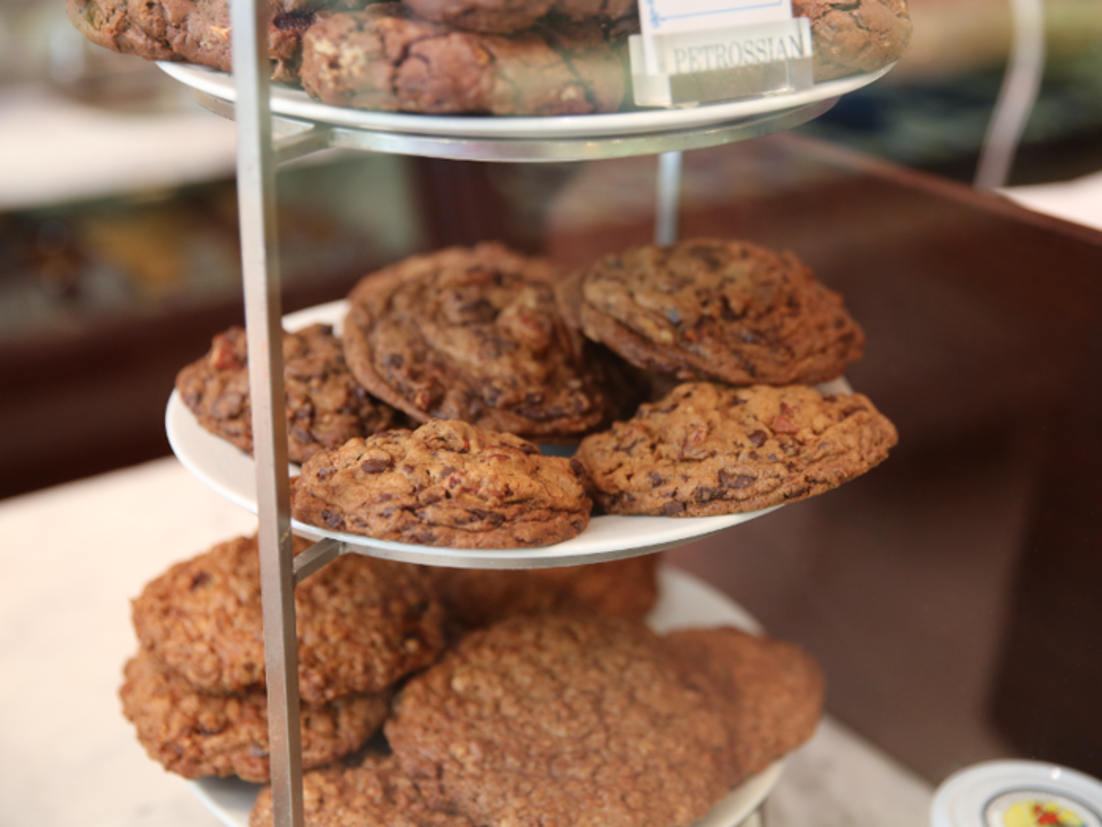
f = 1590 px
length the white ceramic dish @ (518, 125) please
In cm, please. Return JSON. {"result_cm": 22.3}
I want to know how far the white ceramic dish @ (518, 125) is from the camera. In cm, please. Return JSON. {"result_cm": 49.2}
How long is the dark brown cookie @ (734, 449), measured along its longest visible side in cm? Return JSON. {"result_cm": 11.1}
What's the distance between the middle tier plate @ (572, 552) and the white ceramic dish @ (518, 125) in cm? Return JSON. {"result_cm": 14.2}
